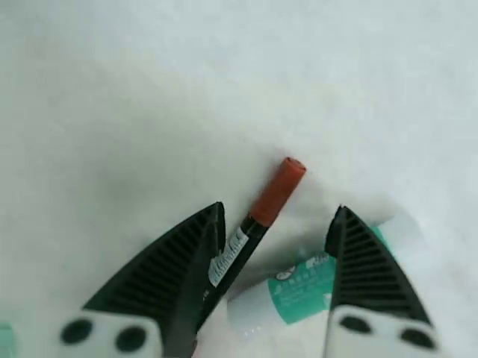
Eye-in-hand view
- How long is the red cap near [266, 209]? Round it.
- about 3 cm
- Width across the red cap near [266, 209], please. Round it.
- about 1 cm
